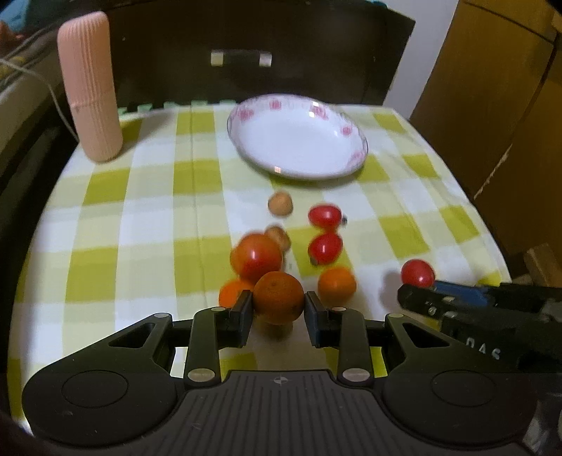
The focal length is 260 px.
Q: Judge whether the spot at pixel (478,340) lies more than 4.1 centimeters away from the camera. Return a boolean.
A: True
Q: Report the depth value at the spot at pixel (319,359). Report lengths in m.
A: 0.196 meters
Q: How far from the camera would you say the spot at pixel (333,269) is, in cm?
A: 22.0 centimeters
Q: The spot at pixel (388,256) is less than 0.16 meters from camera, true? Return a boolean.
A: False
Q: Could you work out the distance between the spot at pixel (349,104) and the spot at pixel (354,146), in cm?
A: 16.0 centimeters
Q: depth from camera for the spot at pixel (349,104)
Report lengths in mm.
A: 427 millimeters
